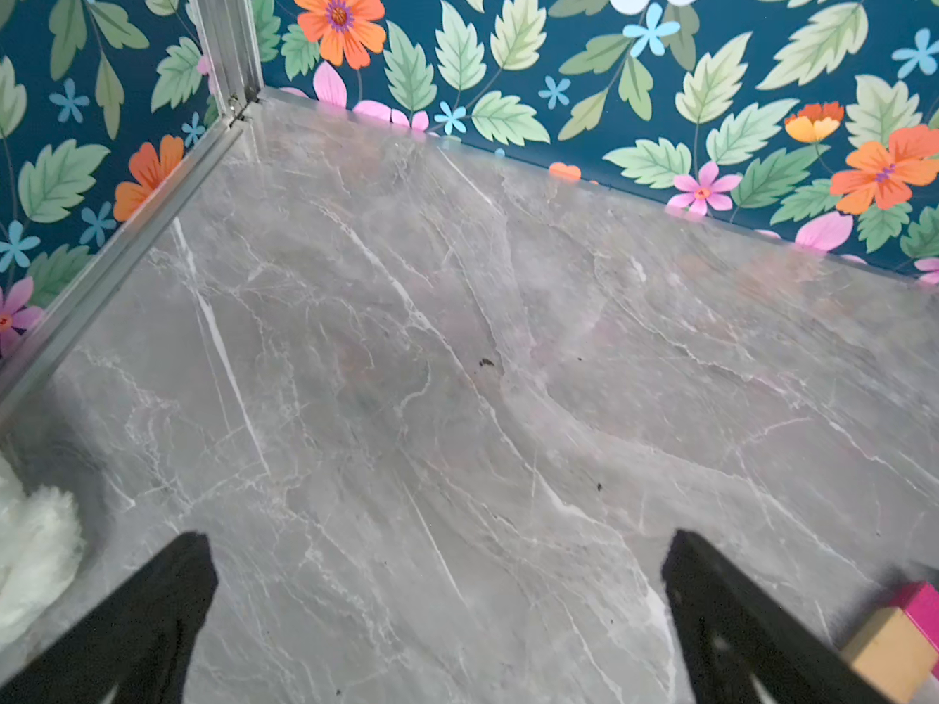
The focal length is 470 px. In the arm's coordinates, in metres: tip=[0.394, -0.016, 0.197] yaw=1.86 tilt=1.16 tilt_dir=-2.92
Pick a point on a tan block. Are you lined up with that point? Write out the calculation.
Tan block: at (888, 653)
Going straight down, the gripper lands at: (392, 642)
Offset right in the picture ~ 0.266 m
Offset up in the picture ~ -0.002 m
Picture right, in the arm's axes = (cos(yaw), sin(yaw)) = (cos(1.86), sin(1.86)) = (-0.285, 0.958)
Picture up, in the arm's axes = (-sin(yaw), cos(yaw)) = (-0.958, -0.285)
Move = offset right * picture right + offset up * picture up = 0.266 * (-0.285, 0.958) + (-0.002) * (-0.958, -0.285) = (-0.074, 0.255) m
New position = tip + move = (0.394, -0.016) + (-0.074, 0.255) = (0.320, 0.239) m
Length of the move = sqrt((-0.074)**2 + 0.255**2) = 0.266 m
Lined up (within 0.02 m)? 0.266 >= 0.02, so no
